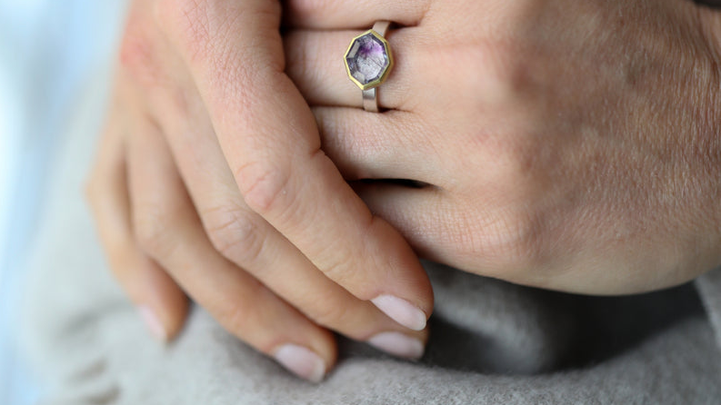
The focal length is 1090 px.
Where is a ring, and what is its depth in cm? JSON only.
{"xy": [370, 63], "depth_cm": 23.3}
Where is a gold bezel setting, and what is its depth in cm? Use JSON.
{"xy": [385, 54], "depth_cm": 23.1}
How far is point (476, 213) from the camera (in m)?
0.23
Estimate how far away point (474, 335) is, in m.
0.25
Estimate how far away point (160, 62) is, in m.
0.26
